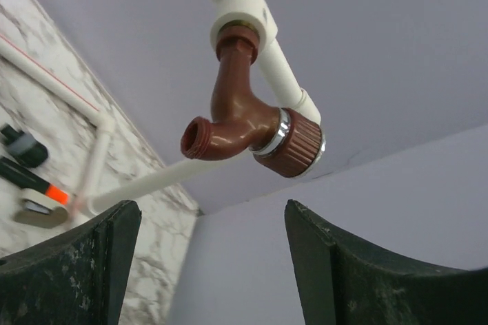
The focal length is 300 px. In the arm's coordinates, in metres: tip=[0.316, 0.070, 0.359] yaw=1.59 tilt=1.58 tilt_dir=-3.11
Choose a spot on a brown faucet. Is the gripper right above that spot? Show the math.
Brown faucet: pixel (257, 127)
Where the gripper would land: left of the picture
Offset right in the picture ≈ -0.004 m
Offset up in the picture ≈ 0.034 m
Picture right, in the arm's axes = (cos(yaw), sin(yaw)) = (cos(1.59), sin(1.59)) = (-0.019, 1.000)
Picture up, in the arm's axes = (-sin(yaw), cos(yaw)) = (-1.000, -0.019)
Move = offset right × picture right + offset up × picture up = -0.004 × (-0.019, 1.000) + 0.034 × (-1.000, -0.019) = (-0.034, -0.005) m
New position = tip + move = (0.316, 0.070) + (-0.034, -0.005) = (0.282, 0.065) m
Distance to move = √((-0.034)² + (-0.005)²) = 0.034 m
Lined up (within 0.02 m)? 0.034 ≥ 0.02, so no
